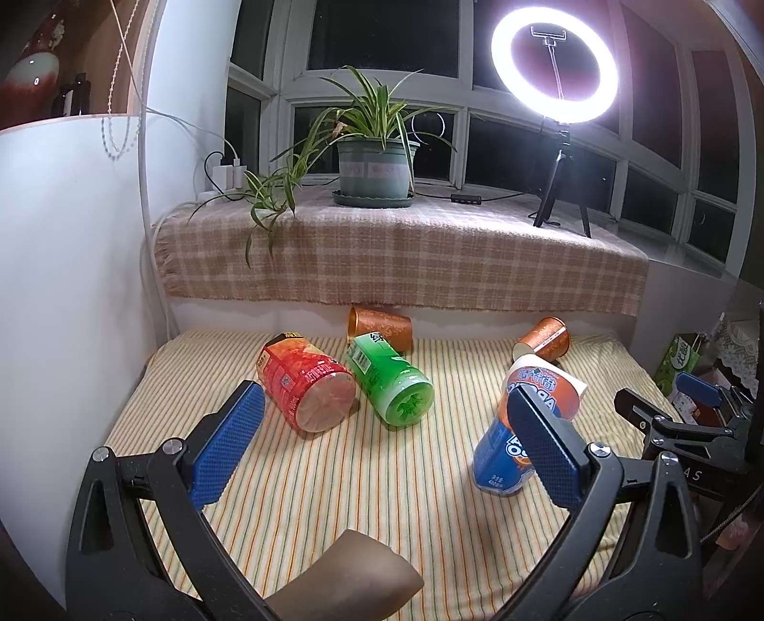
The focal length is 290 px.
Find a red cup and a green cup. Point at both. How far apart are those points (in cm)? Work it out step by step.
Red cup: pixel (305, 387), depth ≈ 26.3 cm
Green cup: pixel (389, 382), depth ≈ 29.9 cm
Offset across the image ≈ 8.0 cm
Depth offset = 29.9 - 26.3 = 3.6 cm
Total distance = sqrt(offset across the image^2 + depth offset^2) = sqrt(8.0^2 + 3.6^2) = 8.8 cm
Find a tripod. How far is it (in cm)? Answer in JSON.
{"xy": [563, 163], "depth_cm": 39.9}
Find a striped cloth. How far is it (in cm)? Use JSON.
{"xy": [334, 477], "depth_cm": 24.6}
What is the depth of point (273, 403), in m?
0.324
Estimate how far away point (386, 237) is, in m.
0.384
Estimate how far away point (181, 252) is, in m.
0.377
